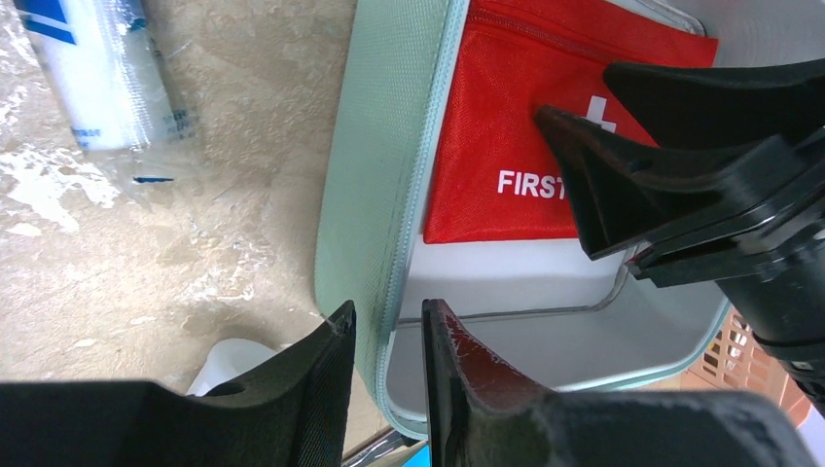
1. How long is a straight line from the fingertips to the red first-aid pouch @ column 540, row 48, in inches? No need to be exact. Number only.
6
